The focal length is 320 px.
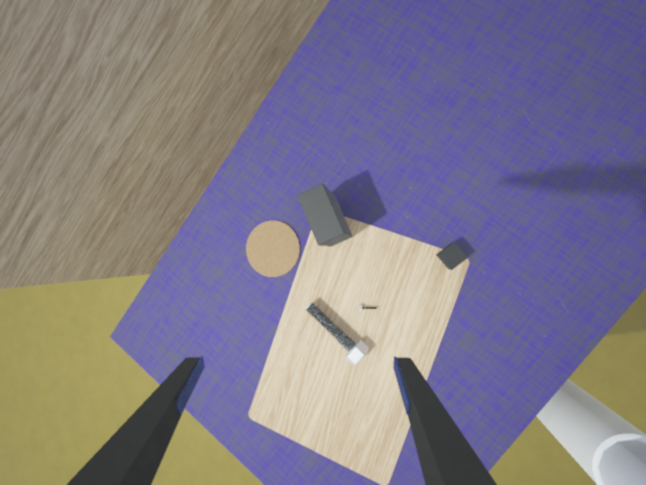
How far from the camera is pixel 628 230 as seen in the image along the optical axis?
0.418 meters

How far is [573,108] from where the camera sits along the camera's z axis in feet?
1.424

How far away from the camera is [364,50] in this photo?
49.5 centimetres

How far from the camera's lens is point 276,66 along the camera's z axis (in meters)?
0.776

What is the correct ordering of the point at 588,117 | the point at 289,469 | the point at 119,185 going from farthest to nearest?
the point at 119,185, the point at 289,469, the point at 588,117

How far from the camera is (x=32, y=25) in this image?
370 millimetres

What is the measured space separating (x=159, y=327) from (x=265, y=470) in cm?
29.6

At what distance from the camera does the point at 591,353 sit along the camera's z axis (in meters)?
0.944

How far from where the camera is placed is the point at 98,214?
2.004 feet

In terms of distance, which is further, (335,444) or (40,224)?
(40,224)

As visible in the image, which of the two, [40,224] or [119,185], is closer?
[40,224]

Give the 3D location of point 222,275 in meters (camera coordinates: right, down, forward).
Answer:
(-0.170, 0.056, 0.535)

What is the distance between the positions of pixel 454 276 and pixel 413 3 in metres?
0.417

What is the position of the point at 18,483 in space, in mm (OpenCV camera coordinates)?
(-1316, 1041, 1368)

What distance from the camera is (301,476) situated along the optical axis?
499mm

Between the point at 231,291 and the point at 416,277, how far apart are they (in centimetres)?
30.0

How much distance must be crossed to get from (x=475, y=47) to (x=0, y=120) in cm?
64.7
